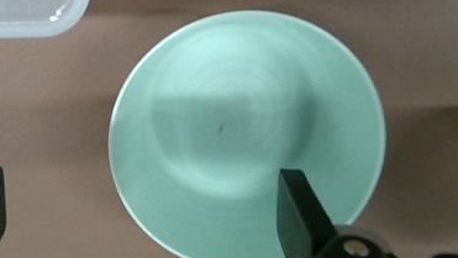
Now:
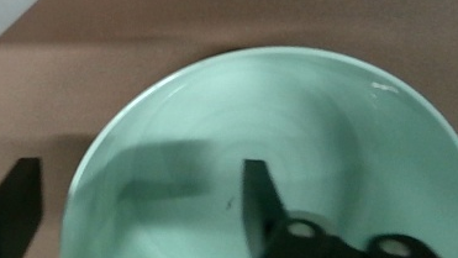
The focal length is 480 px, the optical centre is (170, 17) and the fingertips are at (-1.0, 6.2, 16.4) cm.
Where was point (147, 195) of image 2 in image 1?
[163, 120]
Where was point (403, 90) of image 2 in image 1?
[334, 43]
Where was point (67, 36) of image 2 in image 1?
[107, 8]
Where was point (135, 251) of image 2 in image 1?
[156, 161]
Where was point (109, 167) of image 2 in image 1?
[138, 97]
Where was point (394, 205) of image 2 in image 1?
[332, 130]
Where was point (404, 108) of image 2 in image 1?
[337, 57]
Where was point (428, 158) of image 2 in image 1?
[351, 91]
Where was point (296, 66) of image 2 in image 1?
[266, 28]
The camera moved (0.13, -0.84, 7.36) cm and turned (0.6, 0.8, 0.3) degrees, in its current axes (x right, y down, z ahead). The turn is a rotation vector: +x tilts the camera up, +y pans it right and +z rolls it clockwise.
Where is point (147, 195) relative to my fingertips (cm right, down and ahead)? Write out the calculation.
Match in image 1: (163, 120)
Lens distortion: small
With the camera's turn undone = (163, 120) rotated by (-0.6, -0.8, -0.3) degrees = (157, 125)
Parallax in y = 125 - 195 = -70 px
Pixels from centre = 125 - 17 = 108 px
Depth = (focal length × move down - pixels from centre × move ahead) / parallax = (480 × (-0.84) - 108 × 7.36) / (-70) = (-403.2 - 794.88) / (-70) = -1198.08 / (-70) = 17.1 cm
Right of the camera = (x - centre x) × depth / focal length = (147 - 170) × 17.1 / 480 = -0.8 cm
Down from the camera = (y - centre y) × depth / focal length = (195 - 17) × 17.1 / 480 = 6.3 cm
Offset = (right, down, depth) - fingertips = (-0.8, 6.3, 17.1) - (-1.0, 6.2, 16.4) = (0.2, 0.1, 0.7) cm
If I closed now, would that point be between the fingertips? maybe
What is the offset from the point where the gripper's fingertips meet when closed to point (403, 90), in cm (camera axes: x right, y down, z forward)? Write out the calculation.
Match in image 1: (334, 43)
Lens distortion: small
With the camera's turn undone = (334, 43) rotated by (-0.6, -0.8, -0.3) degrees = (327, 47)
Parallax in x = 327 - 403 = -76 px
Pixels from centre = 327 - 170 = 157 px
Depth = (focal length × move right - pixels from centre × move ahead) / parallax = (480 × 0.13 - 157 × 7.36) / (-76) = (62.4 - 1155.52) / (-76) = -1093.12 / (-76) = 14.4 cm
Right of the camera = (x - centre x) × depth / focal length = (403 - 170) × 14.4 / 480 = 7.0 cm
Down from the camera = (y - centre y) × depth / focal length = (90 - 17) × 14.4 / 480 = 2.2 cm
Offset = (right, down, depth) - fingertips = (7.0, 2.2, 14.4) - (-1.0, 6.2, 16.4) = (8.0, -4.0, -2.0) cm
If I closed now, would that point be between the fingertips? no
